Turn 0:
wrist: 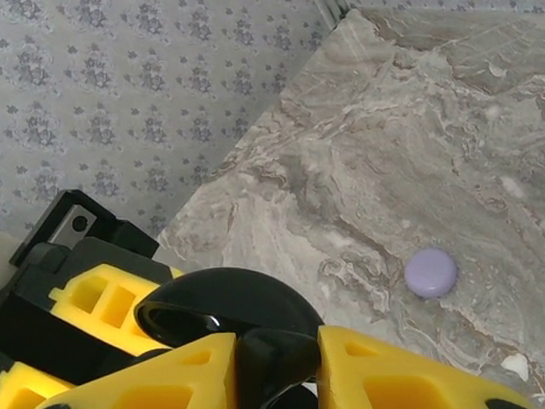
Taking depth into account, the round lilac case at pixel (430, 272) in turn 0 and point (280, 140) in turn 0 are 347mm apart.
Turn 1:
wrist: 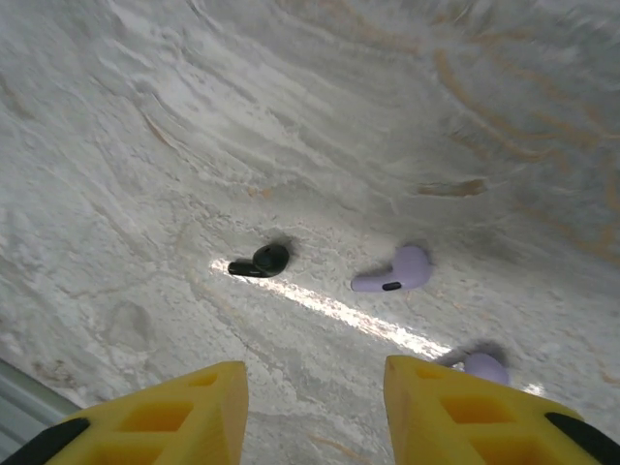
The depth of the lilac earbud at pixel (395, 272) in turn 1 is 144mm.
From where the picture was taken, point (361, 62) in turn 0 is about 728mm away.
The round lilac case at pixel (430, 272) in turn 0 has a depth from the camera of 451mm.
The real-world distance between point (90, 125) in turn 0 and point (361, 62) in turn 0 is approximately 432mm.
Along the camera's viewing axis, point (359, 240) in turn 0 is 539mm out.
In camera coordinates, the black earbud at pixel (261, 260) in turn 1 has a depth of 159mm.
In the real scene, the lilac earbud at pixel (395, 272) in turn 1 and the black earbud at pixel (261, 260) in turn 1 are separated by 55mm, point to point.
